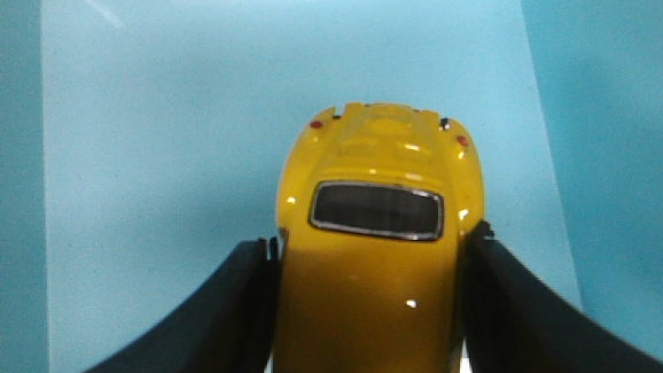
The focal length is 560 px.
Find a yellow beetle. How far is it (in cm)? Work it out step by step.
Position in the image: (381, 195)
Endpoints: (283, 273), (456, 286)
Size in pixels = √((456 - 283)² + (286 - 273)²) = 173 px
True size ≈ 3.5 cm
Depth = focal length × true size / size in pixels = 560 × 3.5 / 173 = 11.3 cm
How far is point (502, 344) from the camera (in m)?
0.094
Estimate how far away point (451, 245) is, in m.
0.113
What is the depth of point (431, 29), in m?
0.266
